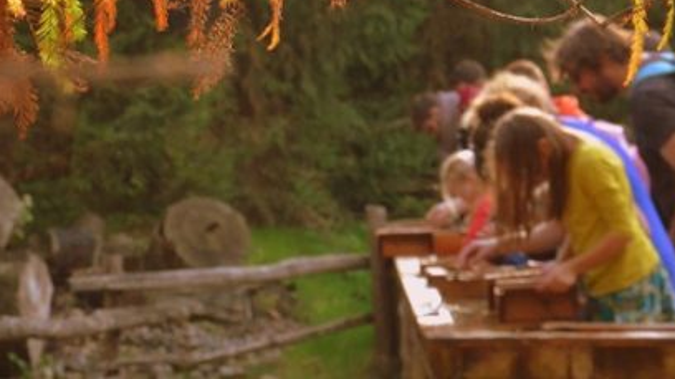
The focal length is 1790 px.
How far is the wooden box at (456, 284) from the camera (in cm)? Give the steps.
Opposite edges: (422, 274), (489, 286)
Actual span: about 23.9 cm
Span in the image = sqrt((489 - 422)^2 + (286 - 274)^2) = 68 px
Depth = focal length * actual span / span in the image = 1790 * 23.9 / 68 = 629.1 cm
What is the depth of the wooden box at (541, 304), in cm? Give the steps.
Opposite edges: (492, 302), (580, 302)
Actual span: about 27.2 cm
Span in the image = 580 - 492 = 88 px
Depth = focal length * actual span / span in the image = 1790 * 27.2 / 88 = 553.3 cm
